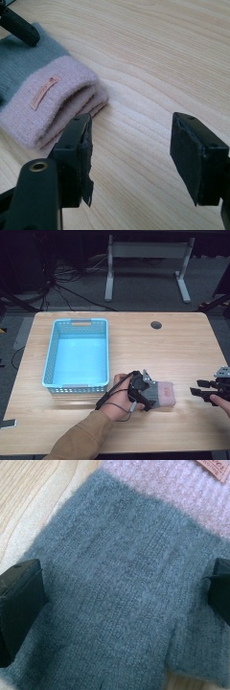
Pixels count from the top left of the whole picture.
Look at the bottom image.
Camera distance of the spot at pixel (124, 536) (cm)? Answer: 10.8 centimetres
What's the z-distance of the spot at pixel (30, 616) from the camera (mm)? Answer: 81 millimetres
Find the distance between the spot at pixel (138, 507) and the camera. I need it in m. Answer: 0.113 metres
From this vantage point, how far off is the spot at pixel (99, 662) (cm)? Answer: 9.0 centimetres
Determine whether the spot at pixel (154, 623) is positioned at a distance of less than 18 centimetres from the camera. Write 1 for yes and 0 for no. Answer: 1
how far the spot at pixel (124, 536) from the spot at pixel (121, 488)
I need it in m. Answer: 0.030 metres
